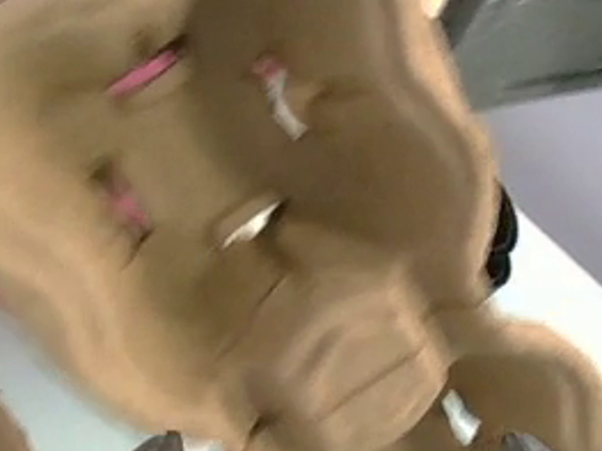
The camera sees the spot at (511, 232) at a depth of 64.4 cm.
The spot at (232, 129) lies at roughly 20.9 cm from the camera.
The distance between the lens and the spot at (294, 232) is 21.0 cm.
